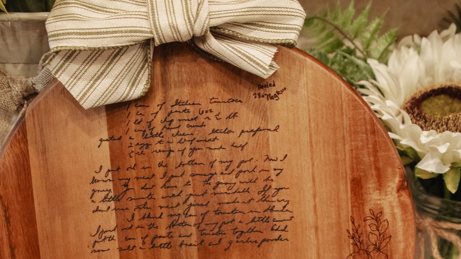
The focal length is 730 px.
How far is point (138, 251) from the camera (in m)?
0.462
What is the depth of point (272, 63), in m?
0.432
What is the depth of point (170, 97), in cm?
44.6
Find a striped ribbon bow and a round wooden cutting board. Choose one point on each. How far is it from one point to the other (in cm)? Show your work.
Striped ribbon bow: pixel (161, 15), depth ≈ 41.1 cm
Round wooden cutting board: pixel (201, 251), depth ≈ 46.4 cm
Gap across the image ≈ 13.5 cm
Depth gap = 46.4 - 41.1 = 5.3 cm
Distance = √(gap across the image² + depth gap²) = √(13.5² + 5.3²) = 14.5 cm
